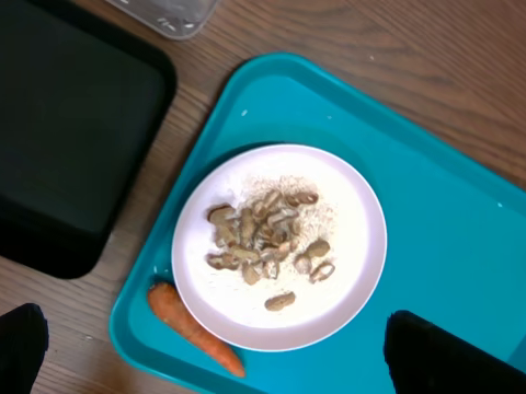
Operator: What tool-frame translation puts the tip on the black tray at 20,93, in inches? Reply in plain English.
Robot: Relative to the jaws and in their own frame, the black tray at 20,93 is 6.0 inches left, 1.0 inches up and 8.3 inches forward.
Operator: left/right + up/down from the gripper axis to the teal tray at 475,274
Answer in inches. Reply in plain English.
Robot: The alignment correction needed for the teal tray at 475,274 in the end effector's frame is 10.1 inches right and 5.9 inches down.
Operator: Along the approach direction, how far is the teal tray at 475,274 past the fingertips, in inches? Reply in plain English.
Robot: In the pointing direction, the distance still to close between the jaws and the teal tray at 475,274 is 8.3 inches.
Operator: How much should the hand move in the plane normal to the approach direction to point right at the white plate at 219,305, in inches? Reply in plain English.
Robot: The in-plane displacement from the gripper axis to the white plate at 219,305 amounts to 0.1 inches right and 6.2 inches down.
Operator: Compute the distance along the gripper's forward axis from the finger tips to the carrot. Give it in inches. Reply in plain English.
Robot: The forward offset of the carrot from the gripper's fingertips along the tool axis is 6.1 inches.
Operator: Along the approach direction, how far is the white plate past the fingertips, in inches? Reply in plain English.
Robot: For the fingertips to be even with the white plate, the arm must advance 6.9 inches.
